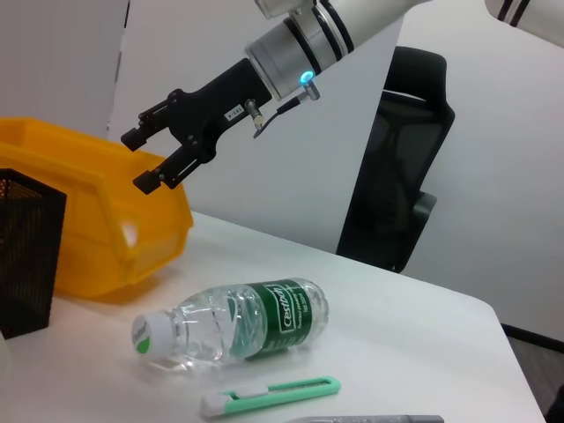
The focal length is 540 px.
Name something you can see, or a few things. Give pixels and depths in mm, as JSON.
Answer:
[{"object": "black office chair", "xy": [397, 176], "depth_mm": 2183}]

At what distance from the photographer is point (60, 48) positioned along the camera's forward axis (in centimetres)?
67.8

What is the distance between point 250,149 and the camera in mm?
831

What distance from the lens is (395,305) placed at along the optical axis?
0.66m

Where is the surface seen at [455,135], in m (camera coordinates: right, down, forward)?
(0.778, -0.341, 2.348)

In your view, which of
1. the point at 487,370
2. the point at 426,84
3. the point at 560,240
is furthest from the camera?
the point at 560,240

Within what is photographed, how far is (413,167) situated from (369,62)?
1442 millimetres

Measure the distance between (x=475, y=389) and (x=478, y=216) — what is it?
6.800 ft

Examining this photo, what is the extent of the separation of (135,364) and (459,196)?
7.286ft

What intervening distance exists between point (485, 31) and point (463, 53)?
11.9 centimetres

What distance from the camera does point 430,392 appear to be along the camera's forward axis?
1.560 ft

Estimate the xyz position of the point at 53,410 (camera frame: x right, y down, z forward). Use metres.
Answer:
(-0.139, 0.123, 0.339)

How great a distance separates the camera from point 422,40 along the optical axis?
2.27 m

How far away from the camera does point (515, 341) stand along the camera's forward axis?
2.68 metres

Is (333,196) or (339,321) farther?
(333,196)

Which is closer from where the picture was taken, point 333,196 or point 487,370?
point 487,370

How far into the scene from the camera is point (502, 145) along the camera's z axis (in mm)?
2347

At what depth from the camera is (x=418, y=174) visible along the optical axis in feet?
7.12
